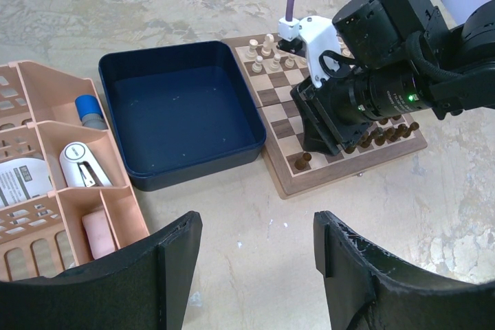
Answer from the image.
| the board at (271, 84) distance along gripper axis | 343 millimeters. |
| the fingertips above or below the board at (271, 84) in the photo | Below. |
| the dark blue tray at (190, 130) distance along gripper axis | 254 millimeters. |
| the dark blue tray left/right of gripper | Left. |
